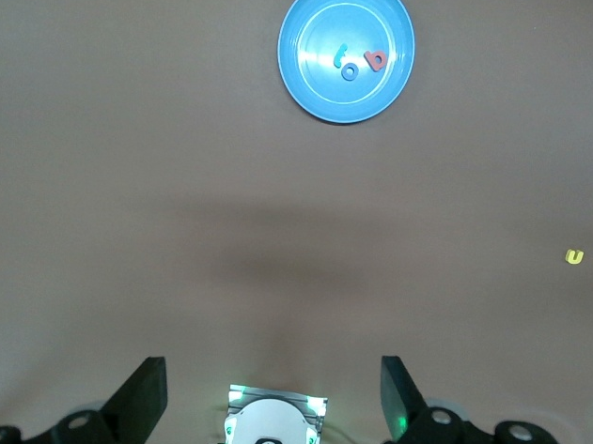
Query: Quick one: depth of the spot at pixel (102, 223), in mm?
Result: 625 millimetres
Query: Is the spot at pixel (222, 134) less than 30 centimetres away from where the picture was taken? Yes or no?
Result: no
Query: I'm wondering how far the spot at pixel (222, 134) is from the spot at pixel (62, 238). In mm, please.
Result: 341 millimetres
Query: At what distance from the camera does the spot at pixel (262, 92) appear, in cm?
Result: 56.3 centimetres
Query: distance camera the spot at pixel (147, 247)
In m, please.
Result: 0.635 metres
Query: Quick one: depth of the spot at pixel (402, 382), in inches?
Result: 4.9 inches
